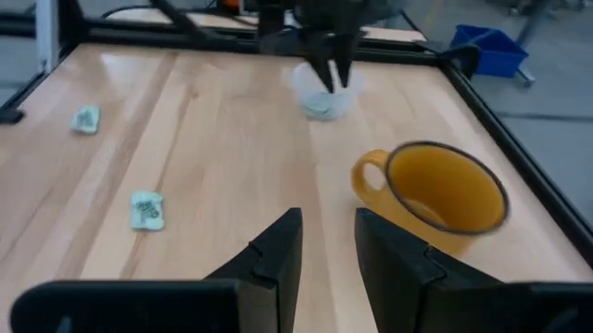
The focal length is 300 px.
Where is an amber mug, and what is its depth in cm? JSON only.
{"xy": [441, 198], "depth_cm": 33.6}
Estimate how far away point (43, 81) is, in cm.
45.8
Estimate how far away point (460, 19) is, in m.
3.101
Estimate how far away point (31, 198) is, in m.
0.318
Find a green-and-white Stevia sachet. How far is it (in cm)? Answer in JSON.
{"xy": [146, 220], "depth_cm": 31.2}
